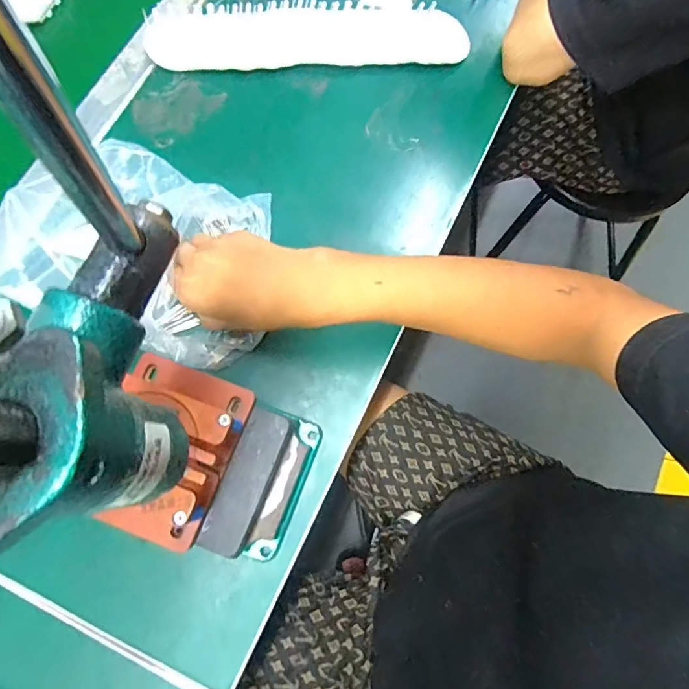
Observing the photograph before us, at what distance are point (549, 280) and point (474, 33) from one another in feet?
1.085

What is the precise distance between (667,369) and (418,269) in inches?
6.64

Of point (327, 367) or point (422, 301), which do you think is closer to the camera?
point (422, 301)

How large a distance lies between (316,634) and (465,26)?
68.3 cm

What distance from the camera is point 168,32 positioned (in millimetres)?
471

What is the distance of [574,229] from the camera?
1.163 metres

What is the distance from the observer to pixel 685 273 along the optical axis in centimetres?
121.7

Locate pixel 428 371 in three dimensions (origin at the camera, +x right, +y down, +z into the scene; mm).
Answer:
(202, 63, 1123)

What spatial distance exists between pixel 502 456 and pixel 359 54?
0.461 meters

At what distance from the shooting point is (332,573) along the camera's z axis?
1.971ft

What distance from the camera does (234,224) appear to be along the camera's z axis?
44.1 cm

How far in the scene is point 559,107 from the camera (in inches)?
27.07

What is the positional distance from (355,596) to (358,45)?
1.948ft

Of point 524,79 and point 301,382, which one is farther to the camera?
point 524,79

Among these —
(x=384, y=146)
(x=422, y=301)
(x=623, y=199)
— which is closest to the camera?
(x=422, y=301)

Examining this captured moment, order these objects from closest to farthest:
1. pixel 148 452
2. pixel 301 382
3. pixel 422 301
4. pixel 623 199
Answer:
pixel 148 452, pixel 422 301, pixel 301 382, pixel 623 199

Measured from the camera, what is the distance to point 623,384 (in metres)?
0.305

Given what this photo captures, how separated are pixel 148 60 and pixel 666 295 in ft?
4.414

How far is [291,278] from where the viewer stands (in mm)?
328

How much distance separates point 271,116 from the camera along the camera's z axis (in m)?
0.473

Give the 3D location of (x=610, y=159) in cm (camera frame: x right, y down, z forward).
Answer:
(40.2, -28.0, 69.6)

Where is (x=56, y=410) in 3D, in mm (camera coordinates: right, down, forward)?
(-80, 18, 134)

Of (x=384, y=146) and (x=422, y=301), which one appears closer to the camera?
(x=422, y=301)
